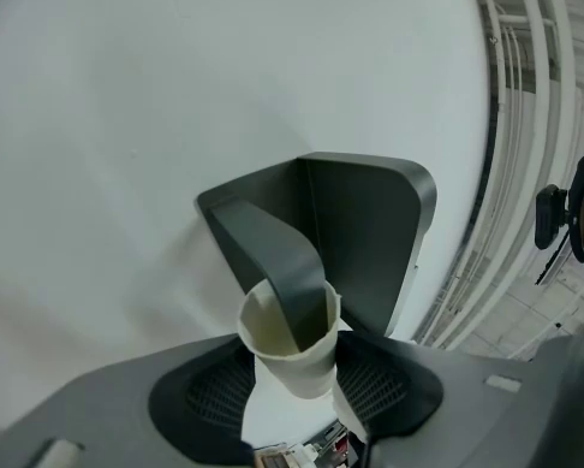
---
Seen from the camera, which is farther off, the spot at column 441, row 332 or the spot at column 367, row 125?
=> The spot at column 441, row 332
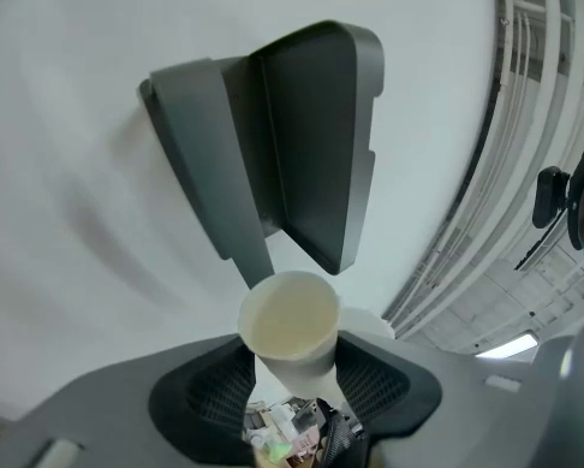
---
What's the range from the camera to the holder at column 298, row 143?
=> 12.0 cm
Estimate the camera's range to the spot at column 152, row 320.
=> 17.0 cm
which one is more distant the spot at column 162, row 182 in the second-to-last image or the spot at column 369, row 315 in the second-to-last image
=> The spot at column 369, row 315 in the second-to-last image
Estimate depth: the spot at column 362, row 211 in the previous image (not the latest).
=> 10.5 cm
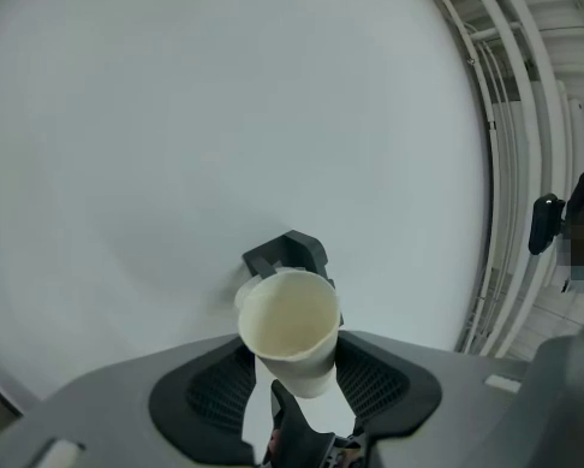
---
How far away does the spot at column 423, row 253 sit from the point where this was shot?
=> 55.7 cm
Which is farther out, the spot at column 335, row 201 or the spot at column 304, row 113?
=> The spot at column 335, row 201
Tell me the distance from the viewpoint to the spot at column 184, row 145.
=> 22.6 cm
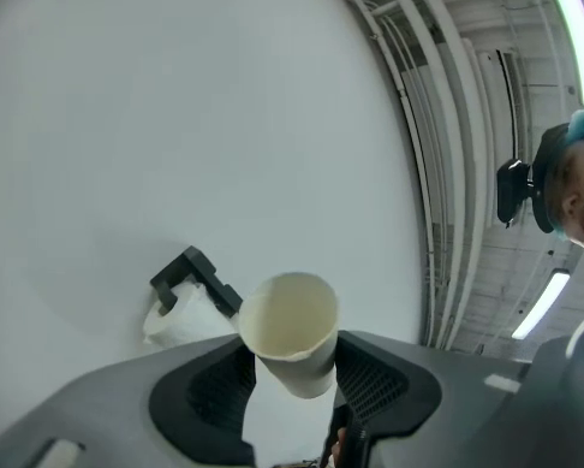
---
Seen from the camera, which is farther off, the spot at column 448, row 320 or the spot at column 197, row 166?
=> The spot at column 448, row 320
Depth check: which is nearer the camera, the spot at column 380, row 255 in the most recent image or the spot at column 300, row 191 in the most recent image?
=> The spot at column 300, row 191 in the most recent image
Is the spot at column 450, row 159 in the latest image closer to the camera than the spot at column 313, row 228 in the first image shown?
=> No
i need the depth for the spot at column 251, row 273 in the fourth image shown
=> 39.7 cm
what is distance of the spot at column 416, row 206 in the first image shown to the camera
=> 7.3 cm
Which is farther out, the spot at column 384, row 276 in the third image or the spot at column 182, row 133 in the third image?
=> The spot at column 384, row 276 in the third image
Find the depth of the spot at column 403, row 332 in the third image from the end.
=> 251.6 cm
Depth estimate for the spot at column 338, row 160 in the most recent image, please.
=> 59.6 cm
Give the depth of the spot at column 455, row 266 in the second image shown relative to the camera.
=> 133.3 cm
